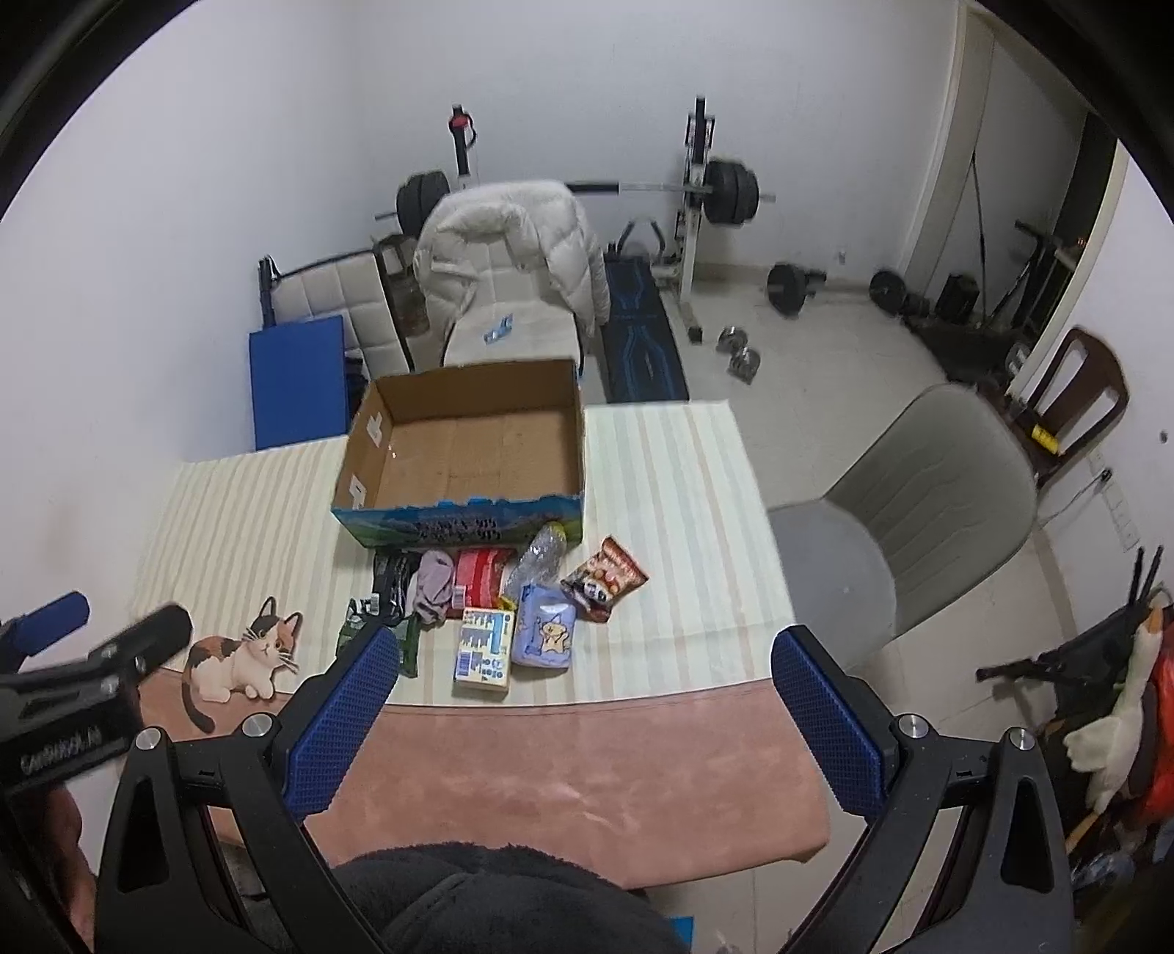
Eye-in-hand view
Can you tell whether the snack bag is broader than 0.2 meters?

no

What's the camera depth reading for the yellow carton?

0.509 meters

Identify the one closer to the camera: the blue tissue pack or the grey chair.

the blue tissue pack

